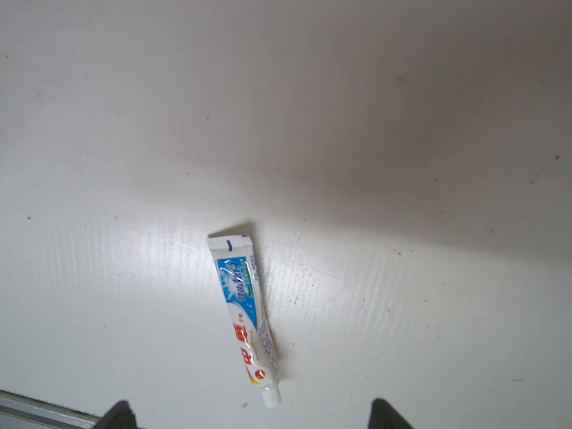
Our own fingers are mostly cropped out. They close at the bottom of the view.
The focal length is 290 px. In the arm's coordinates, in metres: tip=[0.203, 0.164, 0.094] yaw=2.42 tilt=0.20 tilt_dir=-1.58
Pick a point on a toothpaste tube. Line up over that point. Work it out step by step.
Toothpaste tube: at (232, 250)
Where the gripper would land: (266, 292)
Offset right in the image ~ -0.020 m
Offset up in the image ~ 0.026 m
Image right, in the arm's axes = (cos(yaw), sin(yaw)) = (cos(2.42), sin(2.42)) = (-0.751, 0.661)
Image up, in the arm's axes = (-sin(yaw), cos(yaw)) = (-0.661, -0.751)
Move = offset right * image right + offset up * image up = -0.020 * (-0.751, 0.661) + 0.026 * (-0.661, -0.751) = (-0.002, -0.033) m
Goal = tip + move = (0.203, 0.164) + (-0.002, -0.033) = (0.201, 0.131) m
Distance to move = sqrt((-0.002)**2 + (-0.033)**2) = 0.033 m
Lined up to begin with (within 0.02 m)? 0.033 >= 0.02, so no
